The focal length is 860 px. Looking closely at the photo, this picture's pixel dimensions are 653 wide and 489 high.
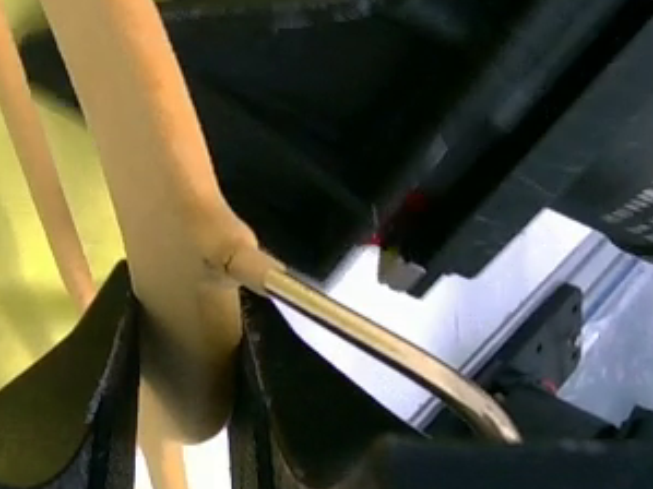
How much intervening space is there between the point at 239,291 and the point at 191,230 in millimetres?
15

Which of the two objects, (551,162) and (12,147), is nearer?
(551,162)

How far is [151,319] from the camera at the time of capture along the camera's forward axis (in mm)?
121

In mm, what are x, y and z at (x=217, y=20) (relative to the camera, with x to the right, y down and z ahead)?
(-22, -44, 166)

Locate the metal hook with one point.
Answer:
(394, 343)

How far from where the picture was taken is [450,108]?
162 mm

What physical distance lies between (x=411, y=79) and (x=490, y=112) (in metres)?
0.019

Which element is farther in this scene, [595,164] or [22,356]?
[22,356]

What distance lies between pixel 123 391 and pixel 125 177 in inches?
1.29

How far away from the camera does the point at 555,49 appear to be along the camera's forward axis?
148 millimetres

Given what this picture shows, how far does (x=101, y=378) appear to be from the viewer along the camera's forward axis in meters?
0.093

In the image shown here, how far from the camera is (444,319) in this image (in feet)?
1.447

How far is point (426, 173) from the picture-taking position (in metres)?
0.171

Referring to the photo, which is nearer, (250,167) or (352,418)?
(352,418)

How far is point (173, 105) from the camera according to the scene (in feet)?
0.345

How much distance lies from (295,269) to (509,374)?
33.7 centimetres

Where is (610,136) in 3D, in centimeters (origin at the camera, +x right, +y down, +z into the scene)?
(4.8, -1.9, 15.5)

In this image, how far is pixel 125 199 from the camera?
0.369ft
